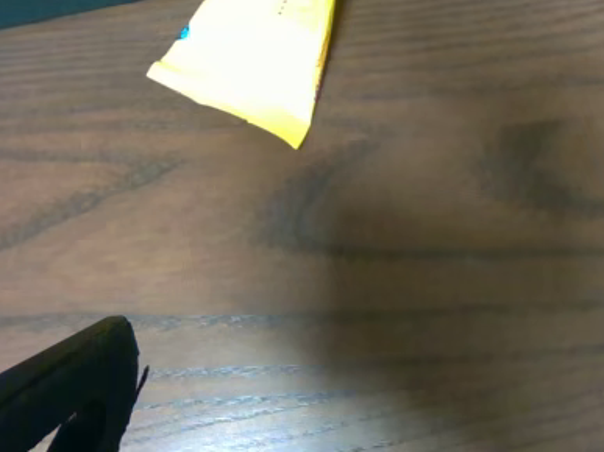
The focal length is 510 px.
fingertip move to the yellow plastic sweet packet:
Left 0.054 m, up 0.026 m and forward 0.131 m
